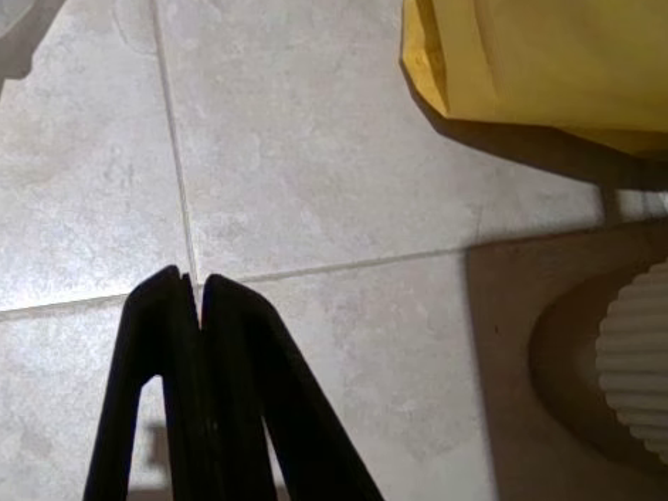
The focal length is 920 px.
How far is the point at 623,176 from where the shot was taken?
2.191 ft

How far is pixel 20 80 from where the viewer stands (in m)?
0.595

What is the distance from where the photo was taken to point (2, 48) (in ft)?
1.954

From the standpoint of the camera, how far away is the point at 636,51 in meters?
0.487

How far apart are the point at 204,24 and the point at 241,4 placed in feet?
0.092

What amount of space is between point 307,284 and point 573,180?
0.190 metres

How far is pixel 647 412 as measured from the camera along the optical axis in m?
0.522

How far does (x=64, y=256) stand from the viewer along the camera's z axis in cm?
58.7

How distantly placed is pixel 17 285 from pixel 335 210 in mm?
216

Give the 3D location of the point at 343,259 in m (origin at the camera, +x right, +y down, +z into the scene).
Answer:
(0.003, 0.006, 0.624)

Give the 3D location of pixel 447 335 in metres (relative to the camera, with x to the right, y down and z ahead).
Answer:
(0.070, 0.057, 0.633)

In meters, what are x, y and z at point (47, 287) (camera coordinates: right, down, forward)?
(-0.188, 0.023, 0.582)

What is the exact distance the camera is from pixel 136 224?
599 mm

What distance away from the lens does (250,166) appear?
619 millimetres

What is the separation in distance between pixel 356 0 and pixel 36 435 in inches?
14.12

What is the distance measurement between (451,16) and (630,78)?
124 mm

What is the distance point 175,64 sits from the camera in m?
0.617

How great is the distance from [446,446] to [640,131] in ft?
0.736
